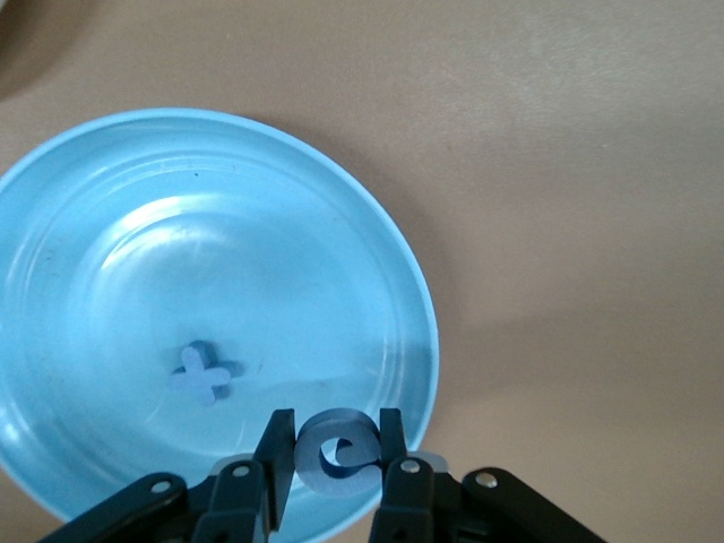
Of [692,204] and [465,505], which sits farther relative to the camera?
[692,204]

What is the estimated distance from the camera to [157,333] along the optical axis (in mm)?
199

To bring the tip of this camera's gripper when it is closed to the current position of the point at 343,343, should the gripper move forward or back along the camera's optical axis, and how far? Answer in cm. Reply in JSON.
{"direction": "forward", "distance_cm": 3.4}

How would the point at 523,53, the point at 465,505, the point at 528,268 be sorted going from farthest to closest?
the point at 528,268
the point at 523,53
the point at 465,505

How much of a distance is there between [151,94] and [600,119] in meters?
0.187

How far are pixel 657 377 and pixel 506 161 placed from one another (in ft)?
0.422

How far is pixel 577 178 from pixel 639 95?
0.133 ft

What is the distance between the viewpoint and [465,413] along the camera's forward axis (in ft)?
0.698

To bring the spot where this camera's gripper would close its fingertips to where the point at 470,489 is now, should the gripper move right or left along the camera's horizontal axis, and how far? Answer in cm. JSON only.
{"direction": "right", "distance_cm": 3.6}

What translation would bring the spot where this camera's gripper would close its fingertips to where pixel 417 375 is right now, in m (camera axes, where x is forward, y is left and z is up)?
(0.022, -0.034, 0.017)

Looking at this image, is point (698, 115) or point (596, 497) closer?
point (698, 115)

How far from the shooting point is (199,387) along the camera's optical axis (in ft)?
0.647

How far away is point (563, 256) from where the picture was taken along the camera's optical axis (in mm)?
195

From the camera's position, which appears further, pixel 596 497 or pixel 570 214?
pixel 596 497

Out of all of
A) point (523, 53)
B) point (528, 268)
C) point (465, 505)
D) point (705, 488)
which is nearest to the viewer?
point (465, 505)

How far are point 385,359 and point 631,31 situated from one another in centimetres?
16.9

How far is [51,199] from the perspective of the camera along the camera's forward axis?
17.6 centimetres

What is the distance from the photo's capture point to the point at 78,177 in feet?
0.569

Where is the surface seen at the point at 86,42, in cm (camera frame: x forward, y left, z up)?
(17.5, 11.2, 9.3)

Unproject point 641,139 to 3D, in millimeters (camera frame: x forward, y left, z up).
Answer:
(183, -117, 57)

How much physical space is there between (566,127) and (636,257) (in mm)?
67

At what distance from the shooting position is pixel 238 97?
0.180m

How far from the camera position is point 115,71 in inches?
6.99

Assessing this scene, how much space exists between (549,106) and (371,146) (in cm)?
7.5

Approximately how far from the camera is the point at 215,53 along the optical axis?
17.6 cm

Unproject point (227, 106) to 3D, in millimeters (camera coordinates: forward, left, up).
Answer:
(181, 57, 69)

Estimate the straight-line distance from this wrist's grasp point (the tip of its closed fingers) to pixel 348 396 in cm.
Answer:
3.9
